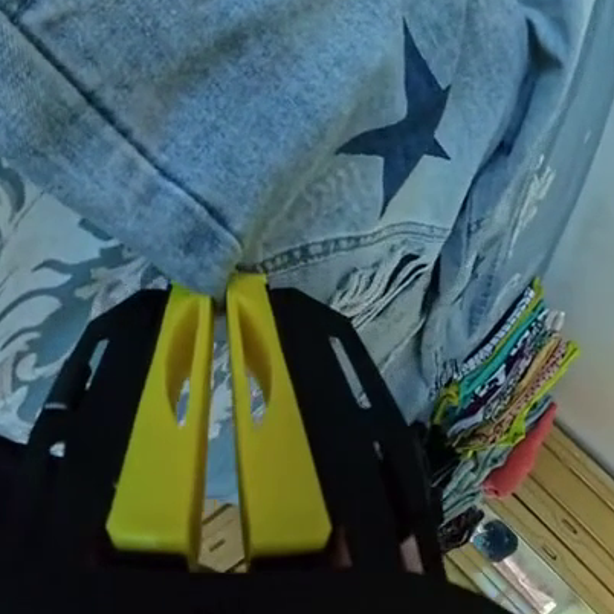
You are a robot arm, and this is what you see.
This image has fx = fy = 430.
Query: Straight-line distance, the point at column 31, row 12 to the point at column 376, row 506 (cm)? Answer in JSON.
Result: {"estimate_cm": 12}
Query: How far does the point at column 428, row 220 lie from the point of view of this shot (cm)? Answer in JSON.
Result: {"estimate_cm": 27}
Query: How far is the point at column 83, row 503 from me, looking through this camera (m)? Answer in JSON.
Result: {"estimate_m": 0.06}
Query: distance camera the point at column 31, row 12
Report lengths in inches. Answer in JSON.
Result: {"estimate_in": 3}
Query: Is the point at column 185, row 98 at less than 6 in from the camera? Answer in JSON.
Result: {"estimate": true}
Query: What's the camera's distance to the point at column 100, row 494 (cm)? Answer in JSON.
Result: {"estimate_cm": 6}
